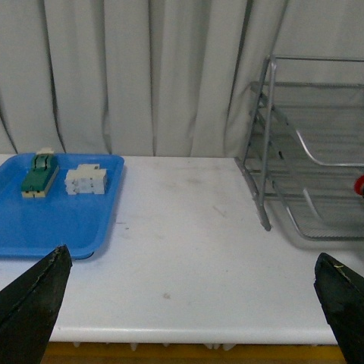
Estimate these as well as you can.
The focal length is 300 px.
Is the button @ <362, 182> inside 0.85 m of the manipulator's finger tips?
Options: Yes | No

Yes

